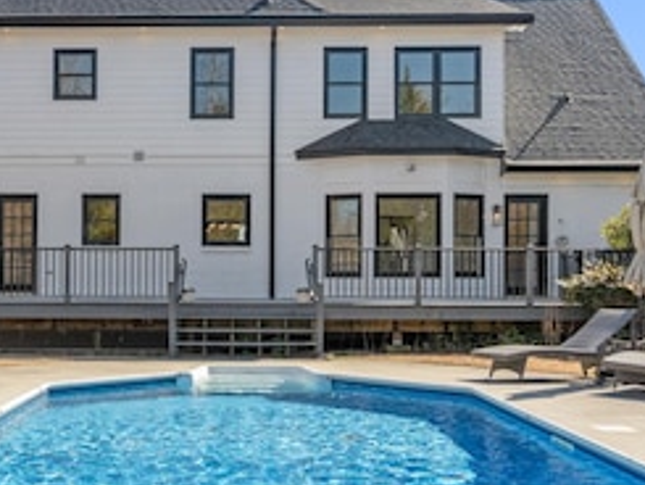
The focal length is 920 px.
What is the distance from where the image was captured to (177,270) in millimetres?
17094

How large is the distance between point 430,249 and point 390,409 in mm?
5910

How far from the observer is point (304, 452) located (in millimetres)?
9549

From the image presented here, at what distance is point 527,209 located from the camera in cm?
2083

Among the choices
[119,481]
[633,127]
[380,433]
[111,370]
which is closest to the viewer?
[119,481]

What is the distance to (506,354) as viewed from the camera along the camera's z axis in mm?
13916

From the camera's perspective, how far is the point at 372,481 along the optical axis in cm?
841

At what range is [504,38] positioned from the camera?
20.4 meters

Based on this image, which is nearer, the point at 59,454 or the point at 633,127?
the point at 59,454

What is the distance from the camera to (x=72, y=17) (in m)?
19.0

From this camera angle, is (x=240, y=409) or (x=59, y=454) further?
(x=240, y=409)

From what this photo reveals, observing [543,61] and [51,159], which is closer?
[51,159]

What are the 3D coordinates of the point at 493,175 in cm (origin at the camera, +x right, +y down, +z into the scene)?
(355, -145, 2011)

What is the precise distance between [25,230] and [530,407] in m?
12.3

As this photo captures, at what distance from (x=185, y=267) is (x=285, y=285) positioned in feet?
7.89

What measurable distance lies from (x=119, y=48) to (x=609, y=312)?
1128 centimetres

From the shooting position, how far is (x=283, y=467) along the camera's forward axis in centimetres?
881

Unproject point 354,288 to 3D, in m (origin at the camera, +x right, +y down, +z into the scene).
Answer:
(0.60, 0.94, 19.35)

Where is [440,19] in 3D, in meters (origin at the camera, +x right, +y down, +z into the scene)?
(2.44, -4.70, 19.70)

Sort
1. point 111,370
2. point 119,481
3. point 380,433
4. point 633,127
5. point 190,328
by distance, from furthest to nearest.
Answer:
1. point 633,127
2. point 190,328
3. point 111,370
4. point 380,433
5. point 119,481

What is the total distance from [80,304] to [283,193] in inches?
199

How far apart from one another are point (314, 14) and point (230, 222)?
4755mm

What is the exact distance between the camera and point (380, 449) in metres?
9.76
